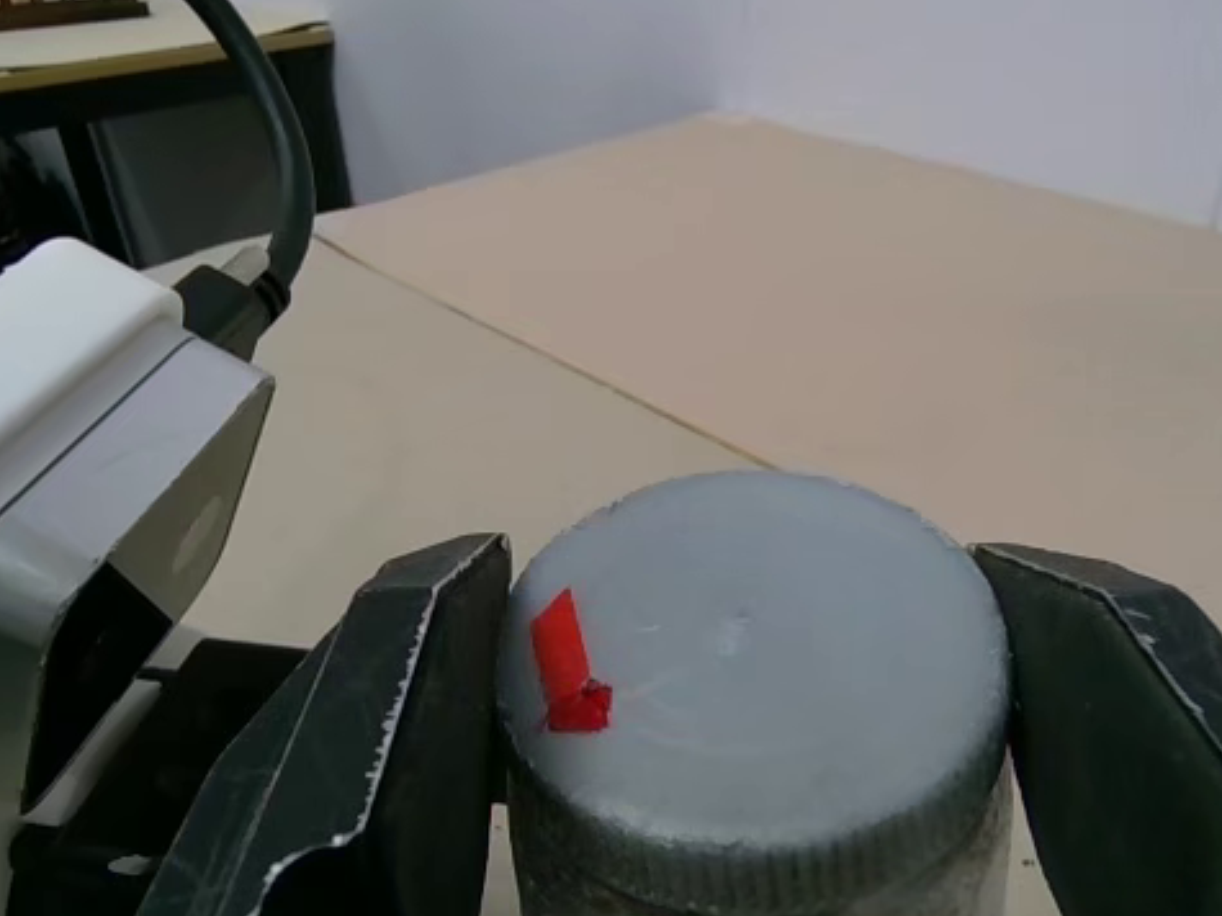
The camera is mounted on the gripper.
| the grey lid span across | 4.3 cm |
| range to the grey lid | 8.8 cm |
